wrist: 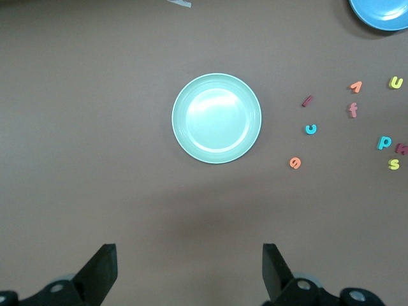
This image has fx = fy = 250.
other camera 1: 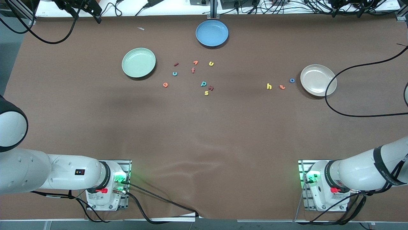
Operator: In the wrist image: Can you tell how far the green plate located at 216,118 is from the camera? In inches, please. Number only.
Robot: 22.1
